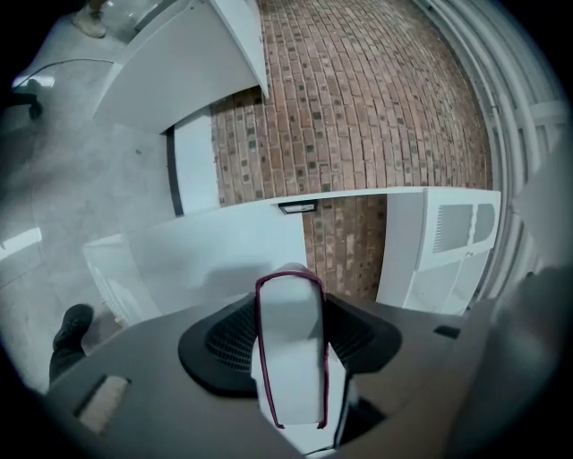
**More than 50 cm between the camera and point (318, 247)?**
Yes.

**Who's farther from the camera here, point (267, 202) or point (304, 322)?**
Point (267, 202).

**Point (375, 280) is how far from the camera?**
76 cm.

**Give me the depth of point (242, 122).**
61 cm.

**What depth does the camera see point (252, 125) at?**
61 cm.

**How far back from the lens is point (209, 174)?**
68 cm.

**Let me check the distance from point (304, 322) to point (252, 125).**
84 cm.

